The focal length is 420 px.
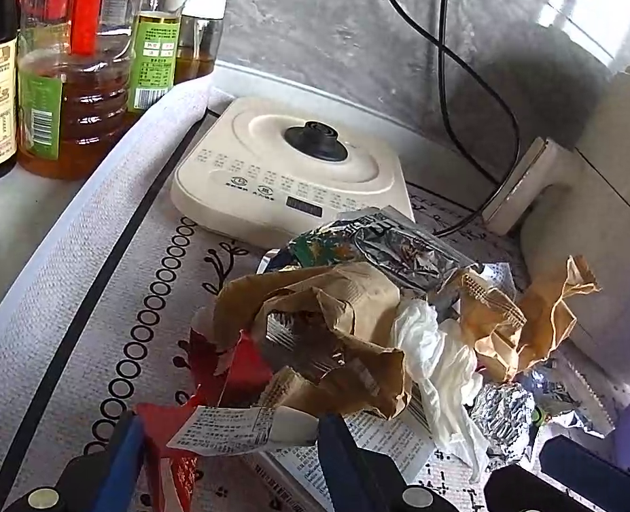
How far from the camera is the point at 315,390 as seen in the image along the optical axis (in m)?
0.15

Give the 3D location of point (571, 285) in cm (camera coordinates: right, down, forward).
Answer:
(14.2, 1.0, 19.8)

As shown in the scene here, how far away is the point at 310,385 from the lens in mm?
147

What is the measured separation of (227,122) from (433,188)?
0.24 m

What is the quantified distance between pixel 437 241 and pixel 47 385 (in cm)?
19.3

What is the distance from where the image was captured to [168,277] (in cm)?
21.8

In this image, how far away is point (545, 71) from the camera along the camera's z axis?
38.6cm

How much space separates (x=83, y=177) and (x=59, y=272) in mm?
115

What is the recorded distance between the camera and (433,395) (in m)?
0.16

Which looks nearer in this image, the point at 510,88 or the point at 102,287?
the point at 102,287

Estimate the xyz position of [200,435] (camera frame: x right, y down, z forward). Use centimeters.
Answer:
(-3.2, 5.2, 11.0)

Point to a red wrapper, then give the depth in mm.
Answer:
(170, 456), 107 mm

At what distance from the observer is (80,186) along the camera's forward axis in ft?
0.83

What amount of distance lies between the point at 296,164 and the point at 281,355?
0.642 ft

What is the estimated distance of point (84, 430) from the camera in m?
0.14

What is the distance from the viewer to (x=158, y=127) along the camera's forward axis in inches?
11.36

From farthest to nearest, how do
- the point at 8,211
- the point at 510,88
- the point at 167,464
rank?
1. the point at 510,88
2. the point at 8,211
3. the point at 167,464

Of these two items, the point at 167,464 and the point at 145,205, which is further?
the point at 145,205
